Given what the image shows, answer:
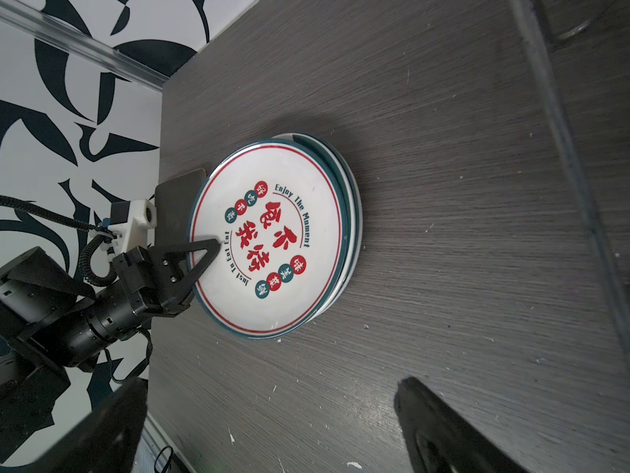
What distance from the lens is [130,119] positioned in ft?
1.878

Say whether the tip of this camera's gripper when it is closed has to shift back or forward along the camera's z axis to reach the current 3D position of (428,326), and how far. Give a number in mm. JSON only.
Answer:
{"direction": "forward", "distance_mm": 142}

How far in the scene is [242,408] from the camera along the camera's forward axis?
361 millimetres

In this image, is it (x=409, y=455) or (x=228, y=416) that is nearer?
(x=409, y=455)

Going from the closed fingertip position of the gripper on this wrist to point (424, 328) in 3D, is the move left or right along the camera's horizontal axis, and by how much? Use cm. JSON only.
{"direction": "right", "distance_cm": 10.4}

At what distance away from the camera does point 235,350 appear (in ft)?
1.235

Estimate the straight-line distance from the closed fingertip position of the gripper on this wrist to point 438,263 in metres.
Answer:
0.184

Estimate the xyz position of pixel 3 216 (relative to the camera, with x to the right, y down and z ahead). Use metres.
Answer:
(-0.572, -0.036, 0.400)

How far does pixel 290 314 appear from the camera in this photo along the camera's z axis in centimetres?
26.6

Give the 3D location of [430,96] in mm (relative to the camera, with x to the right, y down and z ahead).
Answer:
(95, -111, 245)

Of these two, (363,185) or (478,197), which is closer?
(478,197)

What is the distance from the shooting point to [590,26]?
7.68 inches

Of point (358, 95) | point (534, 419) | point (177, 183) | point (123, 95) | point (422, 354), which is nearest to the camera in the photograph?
point (534, 419)

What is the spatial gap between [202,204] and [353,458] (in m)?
0.310

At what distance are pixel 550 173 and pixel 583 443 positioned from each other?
15.4 centimetres

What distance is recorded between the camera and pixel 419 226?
0.799 feet

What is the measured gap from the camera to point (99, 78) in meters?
0.518

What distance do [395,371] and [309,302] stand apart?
93 millimetres

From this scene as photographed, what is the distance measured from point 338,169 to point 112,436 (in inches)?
8.99

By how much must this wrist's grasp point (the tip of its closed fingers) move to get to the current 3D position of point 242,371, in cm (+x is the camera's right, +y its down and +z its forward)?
(-9.0, 13.0, 27.3)

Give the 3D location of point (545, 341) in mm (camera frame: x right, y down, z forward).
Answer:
(146, 63, 196)

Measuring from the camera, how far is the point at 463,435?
69mm

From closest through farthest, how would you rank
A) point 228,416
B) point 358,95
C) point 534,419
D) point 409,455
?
point 409,455, point 534,419, point 358,95, point 228,416

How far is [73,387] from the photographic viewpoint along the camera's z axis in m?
0.488

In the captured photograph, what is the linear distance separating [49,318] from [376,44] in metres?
0.402

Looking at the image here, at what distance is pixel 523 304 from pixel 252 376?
30.4 cm

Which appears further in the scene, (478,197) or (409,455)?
(478,197)
